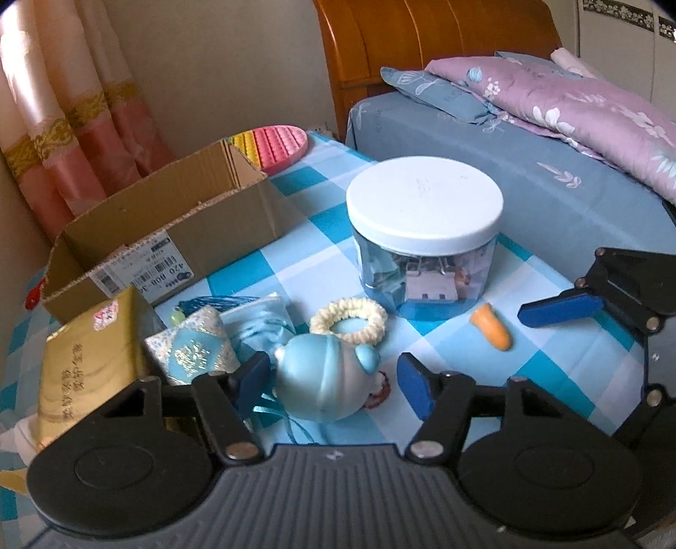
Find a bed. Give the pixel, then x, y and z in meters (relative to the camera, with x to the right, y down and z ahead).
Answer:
[549, 161], at (0.468, -0.266, 0.527)

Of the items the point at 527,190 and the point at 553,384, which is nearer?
the point at 553,384

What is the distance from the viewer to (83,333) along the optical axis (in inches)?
5.87

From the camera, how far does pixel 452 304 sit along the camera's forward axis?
7.32 inches

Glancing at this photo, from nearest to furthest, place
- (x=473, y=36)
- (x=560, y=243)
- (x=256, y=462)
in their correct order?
(x=256, y=462)
(x=560, y=243)
(x=473, y=36)

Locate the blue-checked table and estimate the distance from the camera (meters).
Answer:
[545, 363], 0.156 meters

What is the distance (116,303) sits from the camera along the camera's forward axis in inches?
6.46

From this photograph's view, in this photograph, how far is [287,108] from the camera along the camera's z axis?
1.04m

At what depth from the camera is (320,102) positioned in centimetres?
108.1

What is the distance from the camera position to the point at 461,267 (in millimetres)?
165

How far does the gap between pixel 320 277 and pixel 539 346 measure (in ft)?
0.54

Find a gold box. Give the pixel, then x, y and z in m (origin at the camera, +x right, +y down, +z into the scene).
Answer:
[85, 363], at (-0.142, 0.046, 0.133)

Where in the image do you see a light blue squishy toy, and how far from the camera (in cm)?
(325, 382), 12.9 cm

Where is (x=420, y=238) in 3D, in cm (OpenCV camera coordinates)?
(4.2, -2.2, 15.0)

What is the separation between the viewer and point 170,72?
74.2 centimetres

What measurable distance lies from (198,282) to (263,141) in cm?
28.7

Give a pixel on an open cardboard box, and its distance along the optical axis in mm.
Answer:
(161, 237), 209 mm

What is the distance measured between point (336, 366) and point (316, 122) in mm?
1203

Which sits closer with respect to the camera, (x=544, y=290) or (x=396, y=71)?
(x=544, y=290)

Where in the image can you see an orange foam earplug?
(490, 327)

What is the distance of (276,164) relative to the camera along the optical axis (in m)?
0.37

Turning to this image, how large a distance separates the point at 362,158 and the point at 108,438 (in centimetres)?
38.4

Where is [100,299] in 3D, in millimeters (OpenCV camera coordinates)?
(-189, 13, 202)
